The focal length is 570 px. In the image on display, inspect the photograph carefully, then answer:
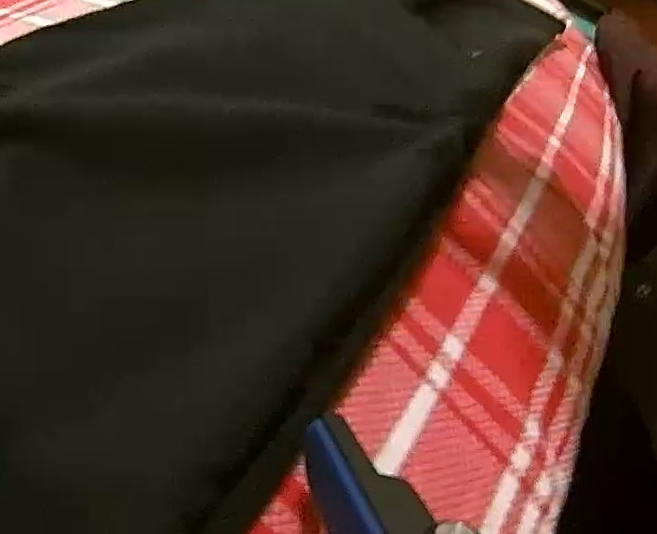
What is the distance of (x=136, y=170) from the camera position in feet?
0.560

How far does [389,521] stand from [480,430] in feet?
0.312

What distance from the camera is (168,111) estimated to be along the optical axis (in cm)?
19.0

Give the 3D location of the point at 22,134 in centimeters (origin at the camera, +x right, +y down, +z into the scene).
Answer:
(-9.6, -4.4, 16.0)

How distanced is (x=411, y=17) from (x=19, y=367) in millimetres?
333

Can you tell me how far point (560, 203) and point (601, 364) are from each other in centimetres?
9.2

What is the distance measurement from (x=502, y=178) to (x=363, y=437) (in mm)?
172

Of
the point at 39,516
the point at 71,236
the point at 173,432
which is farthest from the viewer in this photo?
the point at 71,236

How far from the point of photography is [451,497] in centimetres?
15.2

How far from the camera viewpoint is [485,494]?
0.158m

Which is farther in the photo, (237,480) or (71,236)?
(71,236)

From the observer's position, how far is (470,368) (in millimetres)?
186

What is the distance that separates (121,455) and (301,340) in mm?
57

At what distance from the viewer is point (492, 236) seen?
9.40 inches

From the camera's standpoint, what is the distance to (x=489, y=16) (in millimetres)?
447

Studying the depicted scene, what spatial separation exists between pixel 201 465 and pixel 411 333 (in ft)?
0.284

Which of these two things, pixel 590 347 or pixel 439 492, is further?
pixel 590 347

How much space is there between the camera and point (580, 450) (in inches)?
7.80

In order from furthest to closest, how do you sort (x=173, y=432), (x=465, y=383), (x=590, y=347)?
(x=590, y=347) → (x=465, y=383) → (x=173, y=432)

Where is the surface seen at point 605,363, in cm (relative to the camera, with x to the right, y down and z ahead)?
(13.0, 4.1, 23.7)

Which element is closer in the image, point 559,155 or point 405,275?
point 405,275

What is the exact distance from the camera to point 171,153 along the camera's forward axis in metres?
0.180

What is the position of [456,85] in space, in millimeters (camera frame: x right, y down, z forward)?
(76, -99, 304)
